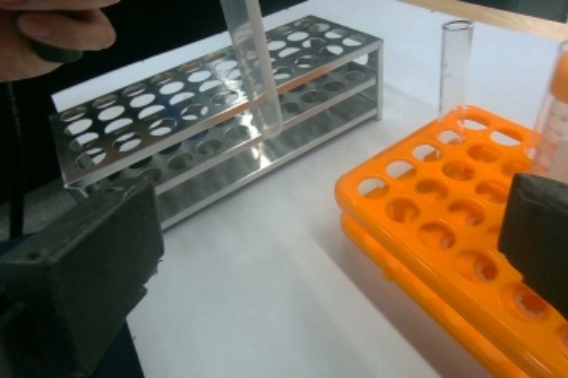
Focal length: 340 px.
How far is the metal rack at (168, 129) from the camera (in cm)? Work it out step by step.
Real span ≈ 24.1 cm
Edges: (66, 188), (381, 63)
Apparent span = √((381 - 66)² + (188 - 63)²) = 339 px
Depth = focal length × real span / apparent span = 340 × 24.1 / 339 = 24.2 cm
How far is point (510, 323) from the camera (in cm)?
13.3
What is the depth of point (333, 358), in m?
0.178
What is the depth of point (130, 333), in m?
0.202
